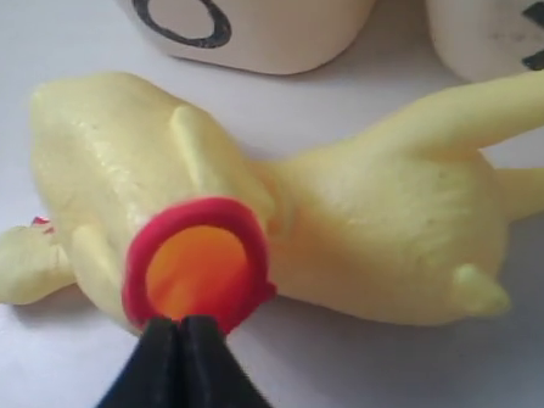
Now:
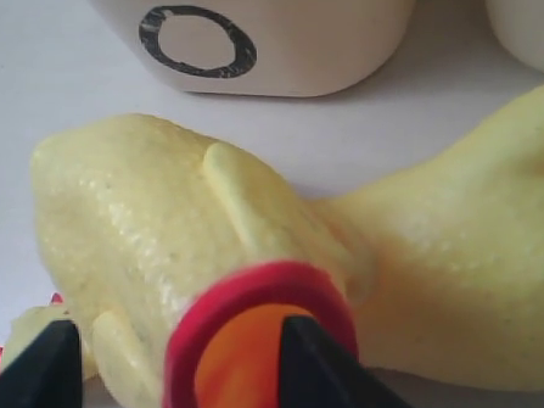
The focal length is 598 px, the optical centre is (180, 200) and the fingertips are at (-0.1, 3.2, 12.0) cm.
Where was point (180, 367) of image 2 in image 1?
[136, 264]
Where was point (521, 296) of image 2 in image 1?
[396, 247]
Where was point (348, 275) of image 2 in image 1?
[270, 217]
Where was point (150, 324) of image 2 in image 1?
[118, 233]
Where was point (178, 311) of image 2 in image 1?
[139, 224]
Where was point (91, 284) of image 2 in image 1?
[75, 203]
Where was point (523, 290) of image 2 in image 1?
[398, 243]
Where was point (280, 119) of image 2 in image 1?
[246, 91]
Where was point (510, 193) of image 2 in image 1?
[401, 171]
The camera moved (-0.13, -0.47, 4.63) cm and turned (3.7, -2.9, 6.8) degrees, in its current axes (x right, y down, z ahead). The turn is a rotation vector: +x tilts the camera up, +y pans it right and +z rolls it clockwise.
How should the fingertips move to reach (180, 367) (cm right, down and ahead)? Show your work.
Same point in image 1: (136, 264)
Lens distortion: small
Corrected for the turn = (136, 264) rotated by (-3.7, 2.9, -6.8) degrees = (176, 306)
Parallax in y = 306 - 367 = -61 px
Pixels from centre = 306 - 200 = 106 px
Depth = (focal length * move down - pixels from centre * move ahead) / parallax = (598 * (-0.47) - 106 * 4.63) / (-61) = (-281.06 - 490.78) / (-61) = -771.84 / (-61) = 12.7 cm
Right of the camera = (x - centre x) * depth / focal length = (180 - 180) * 12.7 / 598 = 0.0 cm
Down from the camera = (y - centre y) * depth / focal length = (367 - 200) * 12.7 / 598 = 3.5 cm
Offset = (right, down, depth) - fingertips = (0.0, 3.5, 12.7) - (-0.1, 3.2, 12.0) = (0.1, 0.3, 0.7) cm
Between the fingers? maybe
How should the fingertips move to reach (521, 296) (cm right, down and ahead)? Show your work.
Same point in image 1: (396, 247)
Lens distortion: small
Corrected for the turn = (396, 247) rotated by (-3.7, 2.9, -6.8) degrees = (439, 259)
Parallax in x = 439 - 521 = -82 px
Pixels from centre = 439 - 180 = 259 px
Depth = (focal length * move right - pixels from centre * move ahead) / parallax = (598 * (-0.13) - 259 * 4.63) / (-82) = (-77.74 - 1199.17) / (-82) = -1276.91 / (-82) = 15.6 cm
Right of the camera = (x - centre x) * depth / focal length = (521 - 180) * 15.6 / 598 = 8.9 cm
Down from the camera = (y - centre y) * depth / focal length = (296 - 200) * 15.6 / 598 = 2.5 cm
Offset = (right, down, depth) - fingertips = (8.9, 2.5, 15.6) - (-0.1, 3.2, 12.0) = (9.0, -0.7, 3.6) cm
Between the fingers? no
